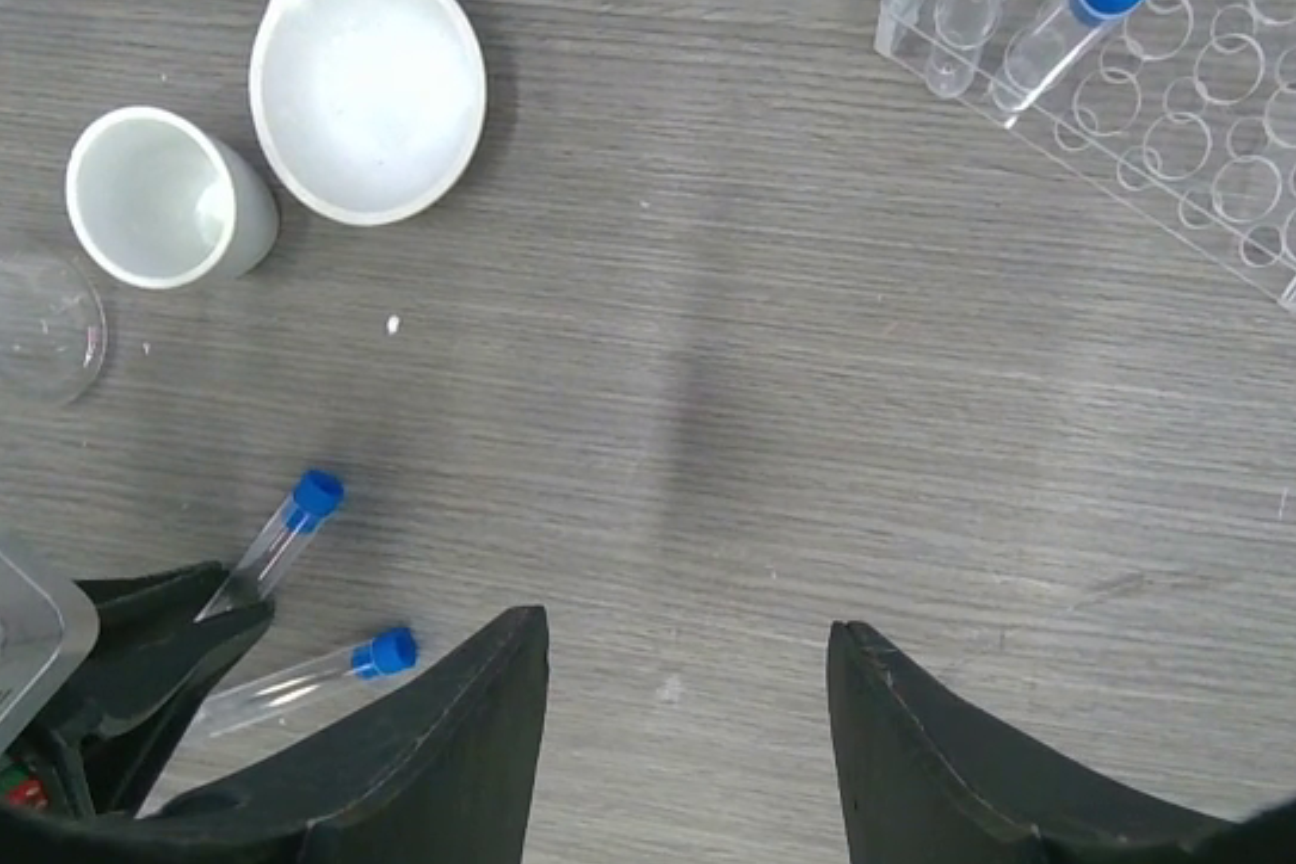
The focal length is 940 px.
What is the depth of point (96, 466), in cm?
29.4
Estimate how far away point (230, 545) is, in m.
0.294
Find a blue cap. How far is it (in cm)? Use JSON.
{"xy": [387, 652], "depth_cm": 28.2}
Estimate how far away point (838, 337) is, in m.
0.260
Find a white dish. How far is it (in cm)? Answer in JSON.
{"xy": [366, 53], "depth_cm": 24.7}
